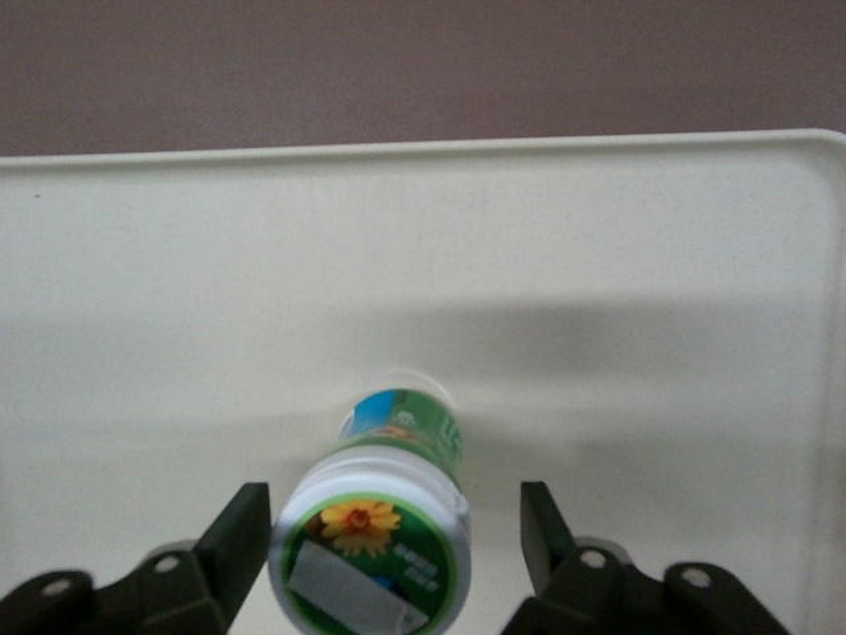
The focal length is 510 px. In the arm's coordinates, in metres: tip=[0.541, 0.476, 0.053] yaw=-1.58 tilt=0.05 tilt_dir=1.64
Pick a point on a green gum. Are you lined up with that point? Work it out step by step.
Green gum: pixel (380, 536)
Spot straight below the gripper: (397, 493)
Error right in the image ≈ -0.001 m
Error up in the image ≈ 0.001 m
Image right, in the arm's axes = (cos(yaw), sin(yaw)) = (cos(-1.58), sin(-1.58)) = (-0.009, -1.000)
Image up, in the arm's axes = (-sin(yaw), cos(yaw)) = (1.000, -0.009)
Move = error right × image right + error up × image up = -0.001 × (-0.009, -1.000) + 0.001 × (1.000, -0.009) = (0.001, 0.001) m
Goal = tip + move = (0.541, 0.476) + (0.001, 0.001) = (0.542, 0.477) m
Length of the move = √(0.001² + 0.001²) = 0.001 m
Lined up (within 0.02 m)? 0.001 < 0.02, so yes
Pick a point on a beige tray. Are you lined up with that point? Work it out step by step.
Beige tray: pixel (635, 265)
Spot straight below the gripper: (397, 493)
Error right in the image ≈ 0.089 m
Error up in the image ≈ 0.066 m
Image right, in the arm's axes = (cos(yaw), sin(yaw)) = (cos(-1.58), sin(-1.58)) = (-0.009, -1.000)
Image up, in the arm's axes = (-sin(yaw), cos(yaw)) = (1.000, -0.009)
Move = error right × image right + error up × image up = 0.089 × (-0.009, -1.000) + 0.066 × (1.000, -0.009) = (0.065, -0.090) m
Goal = tip + move = (0.541, 0.476) + (0.065, -0.090) = (0.606, 0.386) m
Length of the move = √(0.065² + (-0.090)²) = 0.111 m
Lined up (within 0.02 m)? 0.111 ≥ 0.02, so no
